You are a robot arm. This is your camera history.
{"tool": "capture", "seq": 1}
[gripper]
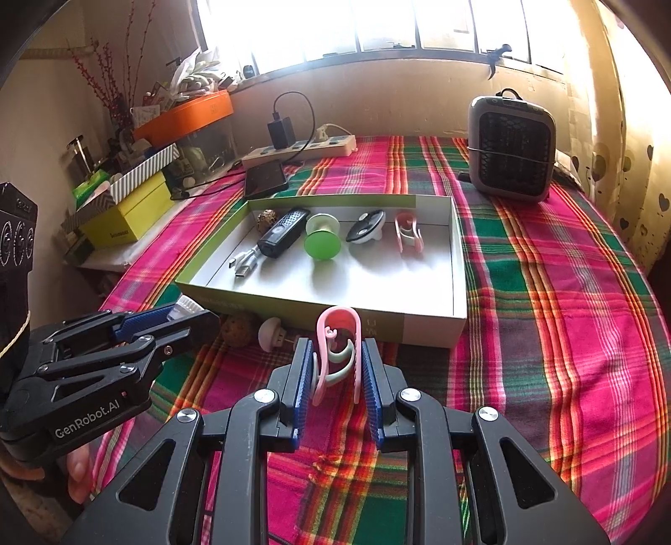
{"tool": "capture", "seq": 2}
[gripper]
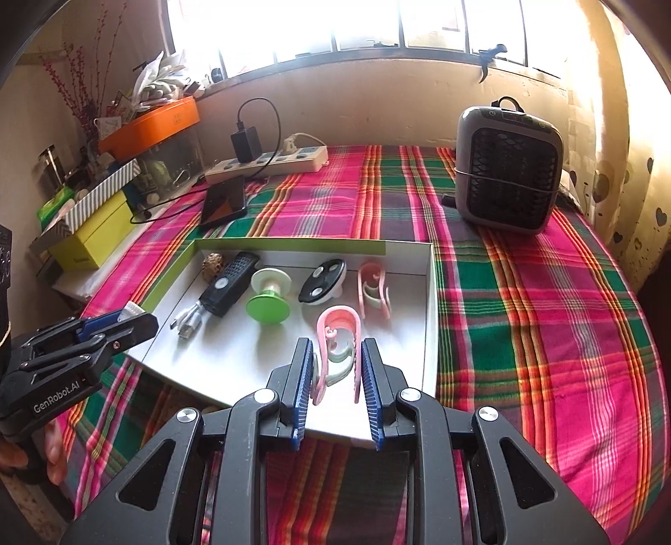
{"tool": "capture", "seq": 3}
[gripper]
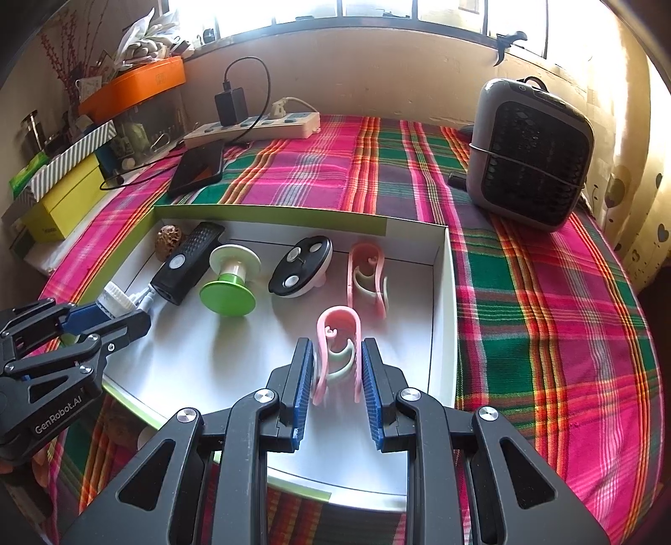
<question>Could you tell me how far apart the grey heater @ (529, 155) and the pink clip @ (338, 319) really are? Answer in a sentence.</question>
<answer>The 3D distance between the grey heater @ (529, 155) and the pink clip @ (338, 319) comes to 8 in.</answer>
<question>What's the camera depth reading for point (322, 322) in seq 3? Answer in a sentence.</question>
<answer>The range from the camera to point (322, 322) in seq 3 is 5 in.</answer>
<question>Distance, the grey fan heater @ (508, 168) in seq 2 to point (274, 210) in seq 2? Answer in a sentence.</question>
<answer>The direct distance between the grey fan heater @ (508, 168) in seq 2 and point (274, 210) in seq 2 works out to 11 in.</answer>
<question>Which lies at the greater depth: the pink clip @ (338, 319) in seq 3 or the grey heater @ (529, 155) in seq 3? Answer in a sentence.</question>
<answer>Of the pink clip @ (338, 319) in seq 3 and the grey heater @ (529, 155) in seq 3, the one farther from the camera is the grey heater.</answer>
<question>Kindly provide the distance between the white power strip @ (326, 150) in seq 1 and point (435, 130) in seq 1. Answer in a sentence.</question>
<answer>The distance of the white power strip @ (326, 150) in seq 1 from point (435, 130) in seq 1 is about 11 in.</answer>
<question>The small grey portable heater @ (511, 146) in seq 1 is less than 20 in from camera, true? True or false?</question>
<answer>true</answer>
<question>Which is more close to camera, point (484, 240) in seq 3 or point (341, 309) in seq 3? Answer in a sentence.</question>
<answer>Of point (484, 240) in seq 3 and point (341, 309) in seq 3, the camera is closer to point (341, 309) in seq 3.</answer>
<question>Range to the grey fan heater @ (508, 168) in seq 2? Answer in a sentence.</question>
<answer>The picture puts the grey fan heater @ (508, 168) in seq 2 at a depth of 7 in.</answer>
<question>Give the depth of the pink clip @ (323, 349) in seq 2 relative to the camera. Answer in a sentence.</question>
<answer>The camera sees the pink clip @ (323, 349) in seq 2 at a depth of 4 in.</answer>
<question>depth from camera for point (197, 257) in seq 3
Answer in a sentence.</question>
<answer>Measured from the camera, point (197, 257) in seq 3 is 6 in away.</answer>
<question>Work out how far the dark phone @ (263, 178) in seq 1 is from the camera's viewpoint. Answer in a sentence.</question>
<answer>From where the picture was taken, the dark phone @ (263, 178) in seq 1 is about 16 in away.</answer>
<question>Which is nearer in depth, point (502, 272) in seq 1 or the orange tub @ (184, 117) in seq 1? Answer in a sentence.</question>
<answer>Of point (502, 272) in seq 1 and the orange tub @ (184, 117) in seq 1, nearest the camera position is point (502, 272) in seq 1.</answer>
